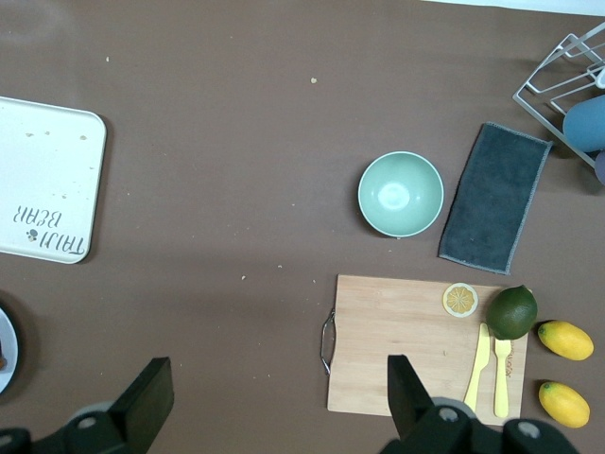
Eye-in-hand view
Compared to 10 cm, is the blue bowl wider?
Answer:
yes
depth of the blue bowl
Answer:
60.5 cm
